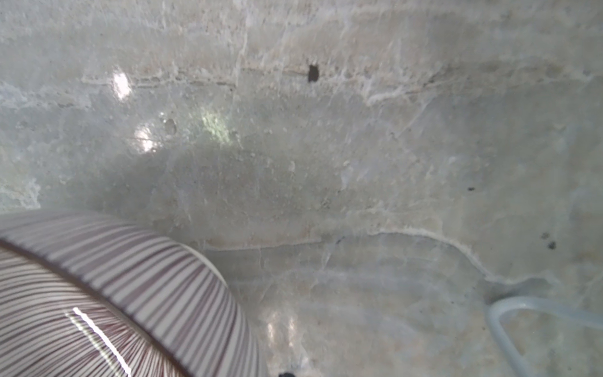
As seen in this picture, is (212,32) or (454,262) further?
(454,262)

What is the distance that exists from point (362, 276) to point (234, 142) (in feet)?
0.23

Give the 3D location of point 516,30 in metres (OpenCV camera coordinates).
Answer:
(0.066, -0.045, 0.111)

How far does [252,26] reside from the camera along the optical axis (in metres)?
0.11

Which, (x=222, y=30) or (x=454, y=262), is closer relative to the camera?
(x=222, y=30)

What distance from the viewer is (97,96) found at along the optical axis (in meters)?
0.11

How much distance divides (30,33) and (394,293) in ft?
0.53

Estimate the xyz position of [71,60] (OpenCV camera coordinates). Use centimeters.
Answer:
(-8.2, -4.2, 10.8)

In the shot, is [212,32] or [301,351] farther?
[301,351]

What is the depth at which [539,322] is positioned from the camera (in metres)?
0.14

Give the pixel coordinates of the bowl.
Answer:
[53, 343]

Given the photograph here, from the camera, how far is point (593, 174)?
0.401ft

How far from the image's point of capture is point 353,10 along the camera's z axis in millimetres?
108

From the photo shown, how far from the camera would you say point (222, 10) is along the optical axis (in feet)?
0.35

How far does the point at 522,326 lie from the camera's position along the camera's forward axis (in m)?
0.14

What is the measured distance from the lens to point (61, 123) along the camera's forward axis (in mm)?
113

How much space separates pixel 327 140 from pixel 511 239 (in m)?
0.08
